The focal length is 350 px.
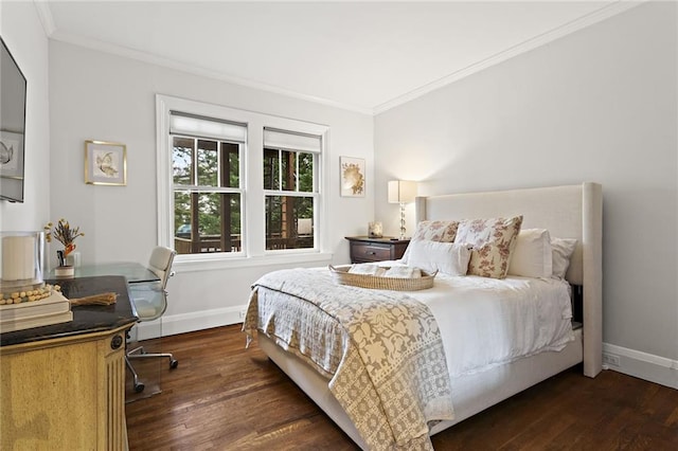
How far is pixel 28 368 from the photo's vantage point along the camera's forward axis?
3.10 feet

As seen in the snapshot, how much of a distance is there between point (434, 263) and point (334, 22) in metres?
2.04

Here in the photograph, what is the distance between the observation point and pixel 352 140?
471cm

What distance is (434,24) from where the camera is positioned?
2.77m

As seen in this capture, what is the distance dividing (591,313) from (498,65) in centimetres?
233

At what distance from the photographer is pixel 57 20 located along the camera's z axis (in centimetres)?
274

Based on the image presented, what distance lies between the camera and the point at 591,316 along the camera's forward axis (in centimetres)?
249

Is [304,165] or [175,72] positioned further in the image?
[304,165]

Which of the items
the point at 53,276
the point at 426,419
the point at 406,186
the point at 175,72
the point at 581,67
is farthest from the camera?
the point at 406,186

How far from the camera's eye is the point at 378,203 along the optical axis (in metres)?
4.86

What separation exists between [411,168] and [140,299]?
3168 mm

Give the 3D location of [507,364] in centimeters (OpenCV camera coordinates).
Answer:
(98, 81, 204)

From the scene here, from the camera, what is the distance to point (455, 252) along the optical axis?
2641mm

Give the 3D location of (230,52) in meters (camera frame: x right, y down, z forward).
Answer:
(-0.99, -1.58, 3.21)

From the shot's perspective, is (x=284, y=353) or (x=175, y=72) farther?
(x=175, y=72)

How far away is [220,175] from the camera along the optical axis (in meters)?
3.86

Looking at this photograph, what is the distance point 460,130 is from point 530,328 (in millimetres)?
2284

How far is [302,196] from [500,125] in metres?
2.34

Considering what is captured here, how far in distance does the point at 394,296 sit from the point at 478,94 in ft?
8.57

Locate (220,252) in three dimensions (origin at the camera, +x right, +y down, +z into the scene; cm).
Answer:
(-130, 30, 388)

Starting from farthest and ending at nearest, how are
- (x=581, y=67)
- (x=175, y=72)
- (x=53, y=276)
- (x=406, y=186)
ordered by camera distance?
(x=406, y=186) > (x=175, y=72) > (x=581, y=67) > (x=53, y=276)

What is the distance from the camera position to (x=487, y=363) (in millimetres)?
1895
